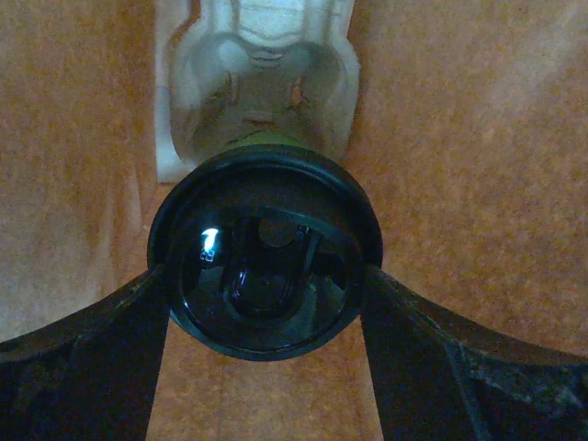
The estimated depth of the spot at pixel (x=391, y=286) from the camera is 0.118 m.
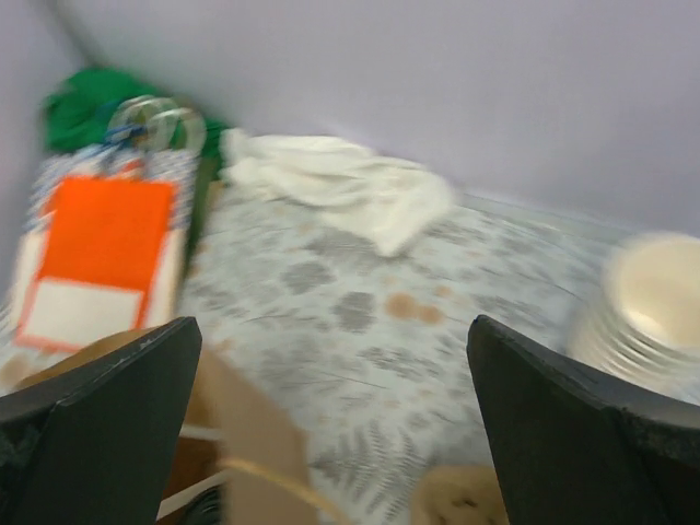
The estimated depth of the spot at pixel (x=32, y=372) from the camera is 0.654 m.
